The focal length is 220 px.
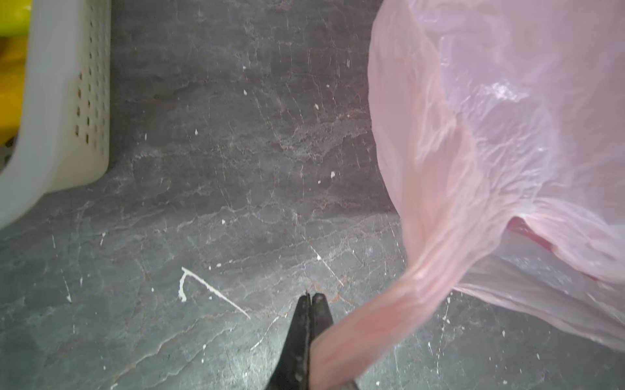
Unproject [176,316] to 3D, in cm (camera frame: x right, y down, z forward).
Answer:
(-10.9, 9.8, 17.6)

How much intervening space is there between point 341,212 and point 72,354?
23.0cm

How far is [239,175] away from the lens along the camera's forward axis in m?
0.201

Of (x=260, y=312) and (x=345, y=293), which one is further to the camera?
(x=345, y=293)

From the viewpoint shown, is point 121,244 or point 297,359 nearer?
point 297,359

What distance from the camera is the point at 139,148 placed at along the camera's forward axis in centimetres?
18.3

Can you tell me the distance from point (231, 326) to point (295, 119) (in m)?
0.186

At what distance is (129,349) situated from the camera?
0.165 meters

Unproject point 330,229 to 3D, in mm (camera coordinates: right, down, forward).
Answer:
(18, 40, 216)

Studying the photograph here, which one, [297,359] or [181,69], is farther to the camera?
[181,69]

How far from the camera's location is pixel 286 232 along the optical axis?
0.205 metres

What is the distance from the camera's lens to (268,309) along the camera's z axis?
19.3 cm

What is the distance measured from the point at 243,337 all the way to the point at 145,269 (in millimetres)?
95

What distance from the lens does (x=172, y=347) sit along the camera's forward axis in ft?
0.565

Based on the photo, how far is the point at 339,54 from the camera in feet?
0.798

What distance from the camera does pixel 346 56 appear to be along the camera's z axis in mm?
246

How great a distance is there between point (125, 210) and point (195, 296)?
86 millimetres

